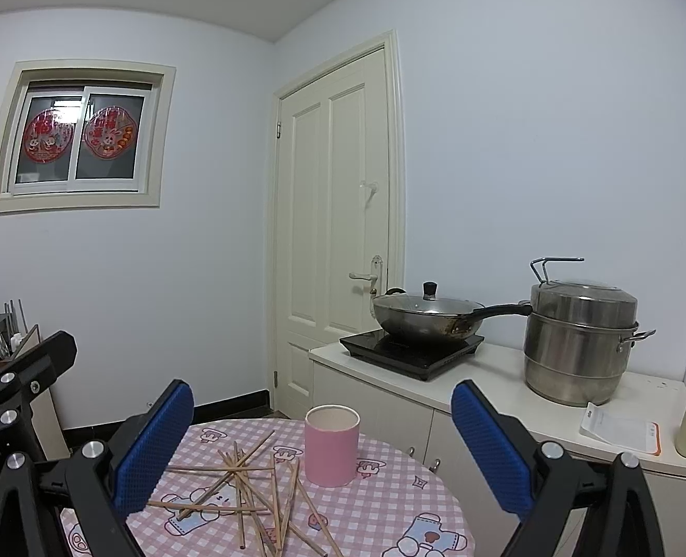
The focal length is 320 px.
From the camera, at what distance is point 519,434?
0.250 ft

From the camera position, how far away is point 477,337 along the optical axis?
867 mm

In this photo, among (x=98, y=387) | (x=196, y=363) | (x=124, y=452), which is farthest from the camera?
(x=196, y=363)

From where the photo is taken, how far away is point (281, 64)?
177.5 cm

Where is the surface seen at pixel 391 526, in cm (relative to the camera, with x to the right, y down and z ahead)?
(7.0, 32.1, 32.5)

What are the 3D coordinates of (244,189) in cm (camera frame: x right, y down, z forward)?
(-57.8, -53.5, 179.8)

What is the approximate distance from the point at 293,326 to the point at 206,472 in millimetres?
1372

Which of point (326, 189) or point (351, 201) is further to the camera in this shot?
point (326, 189)

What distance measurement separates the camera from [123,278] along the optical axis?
1.361m

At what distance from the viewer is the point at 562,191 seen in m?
0.778

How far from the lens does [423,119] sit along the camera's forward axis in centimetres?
111.1

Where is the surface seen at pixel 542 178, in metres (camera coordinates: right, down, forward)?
(0.620, -0.310, 0.822)

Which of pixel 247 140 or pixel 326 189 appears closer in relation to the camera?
pixel 326 189

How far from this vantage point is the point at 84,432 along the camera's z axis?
1167 mm

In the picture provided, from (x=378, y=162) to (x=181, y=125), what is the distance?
112.5cm

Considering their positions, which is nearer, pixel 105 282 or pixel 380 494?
pixel 380 494

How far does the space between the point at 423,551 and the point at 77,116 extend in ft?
7.010

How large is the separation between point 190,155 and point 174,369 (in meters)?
1.207

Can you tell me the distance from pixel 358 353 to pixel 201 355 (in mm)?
1247

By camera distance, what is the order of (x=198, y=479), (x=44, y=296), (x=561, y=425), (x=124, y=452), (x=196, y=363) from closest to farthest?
(x=124, y=452) → (x=198, y=479) → (x=561, y=425) → (x=44, y=296) → (x=196, y=363)

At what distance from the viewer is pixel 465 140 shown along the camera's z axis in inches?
39.29

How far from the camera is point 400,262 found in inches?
48.20

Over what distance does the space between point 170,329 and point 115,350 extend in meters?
0.337
